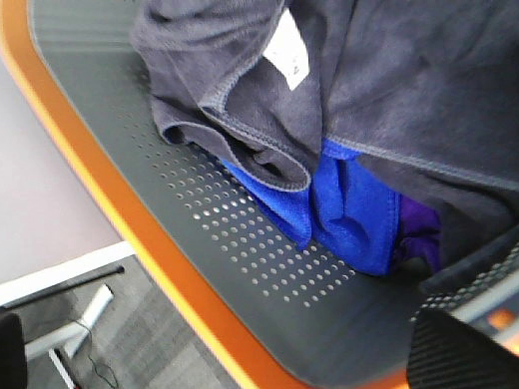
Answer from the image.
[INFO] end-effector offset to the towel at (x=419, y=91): right 12.3 cm, up 3.8 cm and forward 20.0 cm
